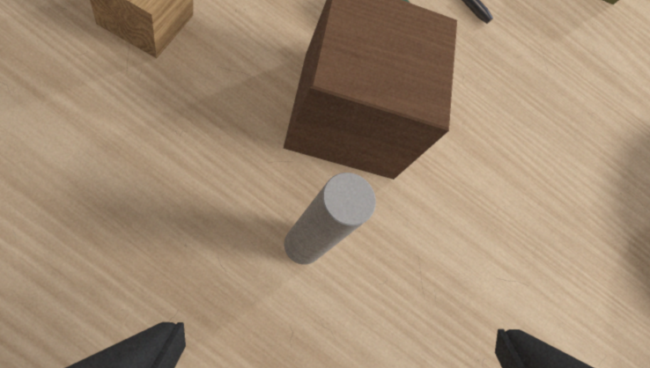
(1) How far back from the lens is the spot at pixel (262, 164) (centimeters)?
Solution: 22.5
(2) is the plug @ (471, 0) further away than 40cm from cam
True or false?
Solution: false
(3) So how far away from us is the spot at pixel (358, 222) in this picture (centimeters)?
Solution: 15.2
